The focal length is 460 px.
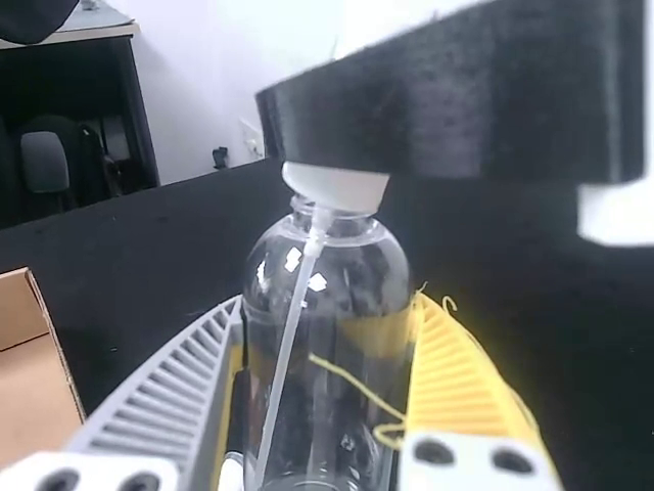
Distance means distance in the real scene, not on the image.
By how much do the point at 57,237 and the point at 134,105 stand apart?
3.452 ft

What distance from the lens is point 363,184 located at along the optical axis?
0.101 m

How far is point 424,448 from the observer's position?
0.077m

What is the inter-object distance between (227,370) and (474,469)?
5.7 cm

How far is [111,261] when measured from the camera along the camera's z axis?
0.435 metres

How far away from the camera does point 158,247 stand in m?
0.456

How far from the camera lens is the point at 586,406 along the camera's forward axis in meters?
0.283

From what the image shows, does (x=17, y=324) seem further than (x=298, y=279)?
Yes

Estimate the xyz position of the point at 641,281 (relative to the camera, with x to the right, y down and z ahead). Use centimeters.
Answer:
(27.6, 3.6, 39.4)

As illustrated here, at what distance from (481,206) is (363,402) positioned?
1.489ft

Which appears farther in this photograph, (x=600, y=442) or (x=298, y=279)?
(x=600, y=442)

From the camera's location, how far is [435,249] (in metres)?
0.446

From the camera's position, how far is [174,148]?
5.391ft

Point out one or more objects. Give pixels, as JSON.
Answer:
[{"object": "clear bottle", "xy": [337, 347]}]

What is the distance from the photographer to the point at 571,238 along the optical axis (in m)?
0.459

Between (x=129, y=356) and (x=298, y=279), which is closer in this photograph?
(x=298, y=279)

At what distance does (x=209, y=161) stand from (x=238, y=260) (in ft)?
4.392

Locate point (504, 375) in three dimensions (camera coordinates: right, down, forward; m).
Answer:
(0.124, 0.089, 0.305)
